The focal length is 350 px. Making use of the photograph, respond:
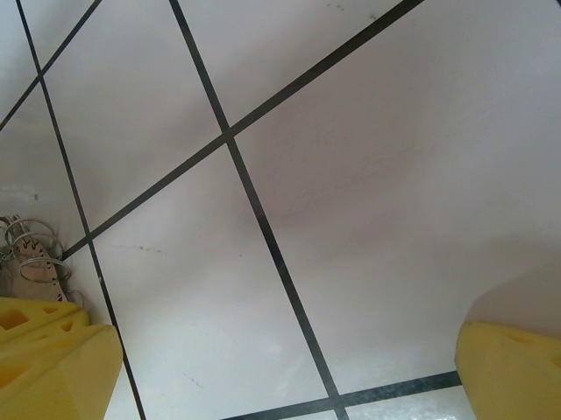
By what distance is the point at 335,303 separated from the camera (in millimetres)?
111

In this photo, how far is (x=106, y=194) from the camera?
0.550ft

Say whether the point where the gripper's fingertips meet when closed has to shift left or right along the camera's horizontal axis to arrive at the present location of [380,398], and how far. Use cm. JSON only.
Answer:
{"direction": "right", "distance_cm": 2.8}

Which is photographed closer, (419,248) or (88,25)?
(419,248)

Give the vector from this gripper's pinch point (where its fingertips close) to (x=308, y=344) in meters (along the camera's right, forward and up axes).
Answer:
(0.008, 0.023, -0.009)

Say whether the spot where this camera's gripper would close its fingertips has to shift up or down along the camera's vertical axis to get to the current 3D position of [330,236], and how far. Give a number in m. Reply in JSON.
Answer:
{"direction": "up", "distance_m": 0.027}

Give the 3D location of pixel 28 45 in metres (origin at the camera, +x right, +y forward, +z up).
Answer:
(-0.147, 0.200, 0.098)

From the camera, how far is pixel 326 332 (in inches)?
4.42

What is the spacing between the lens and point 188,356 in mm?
143

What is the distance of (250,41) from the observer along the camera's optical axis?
0.124 meters

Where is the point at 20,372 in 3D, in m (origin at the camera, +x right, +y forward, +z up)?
(-0.054, 0.071, -0.033)

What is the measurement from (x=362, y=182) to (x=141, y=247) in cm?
10.4

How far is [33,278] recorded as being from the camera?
0.196m

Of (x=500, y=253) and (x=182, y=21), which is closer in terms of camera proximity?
(x=500, y=253)

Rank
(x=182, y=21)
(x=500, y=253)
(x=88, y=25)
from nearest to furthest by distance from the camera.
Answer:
(x=500, y=253), (x=182, y=21), (x=88, y=25)

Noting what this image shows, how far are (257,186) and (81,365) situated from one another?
2.91 inches

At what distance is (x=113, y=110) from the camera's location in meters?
0.163

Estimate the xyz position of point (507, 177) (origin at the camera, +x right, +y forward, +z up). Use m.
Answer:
(0.058, 0.087, 0.009)

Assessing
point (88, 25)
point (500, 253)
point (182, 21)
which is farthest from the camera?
point (88, 25)

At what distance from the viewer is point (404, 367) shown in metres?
0.100

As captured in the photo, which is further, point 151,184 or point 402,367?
point 151,184

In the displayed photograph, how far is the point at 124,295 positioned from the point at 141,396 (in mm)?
47

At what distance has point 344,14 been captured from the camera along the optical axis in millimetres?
107

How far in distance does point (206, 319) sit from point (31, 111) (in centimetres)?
16.6

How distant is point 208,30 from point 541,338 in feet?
0.470

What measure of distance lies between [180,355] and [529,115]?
0.147 meters

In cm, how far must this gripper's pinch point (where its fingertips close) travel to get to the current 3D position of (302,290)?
2.5
